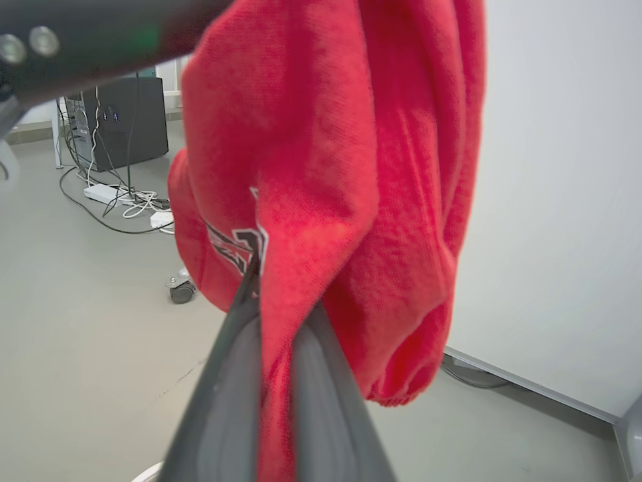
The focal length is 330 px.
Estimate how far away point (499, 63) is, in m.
0.463
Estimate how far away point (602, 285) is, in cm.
49.0
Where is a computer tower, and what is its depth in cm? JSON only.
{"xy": [123, 106], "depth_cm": 169.4}
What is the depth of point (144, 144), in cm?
200.0
